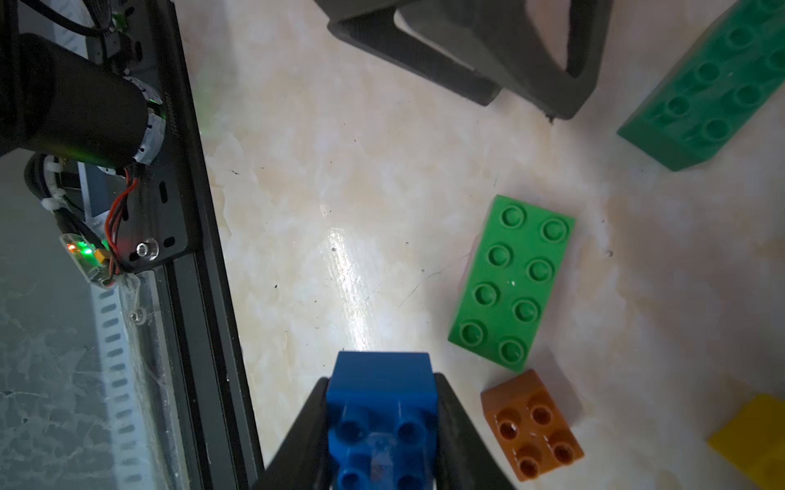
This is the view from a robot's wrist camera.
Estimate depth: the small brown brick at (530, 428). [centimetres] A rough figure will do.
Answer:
About 13 centimetres
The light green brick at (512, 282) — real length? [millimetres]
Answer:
About 68 millimetres
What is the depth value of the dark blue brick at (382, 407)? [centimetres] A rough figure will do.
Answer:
About 8 centimetres
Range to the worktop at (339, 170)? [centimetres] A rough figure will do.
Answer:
About 18 centimetres
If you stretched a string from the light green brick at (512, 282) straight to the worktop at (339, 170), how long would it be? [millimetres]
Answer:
About 121 millimetres
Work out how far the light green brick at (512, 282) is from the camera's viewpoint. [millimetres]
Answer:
About 124 millimetres
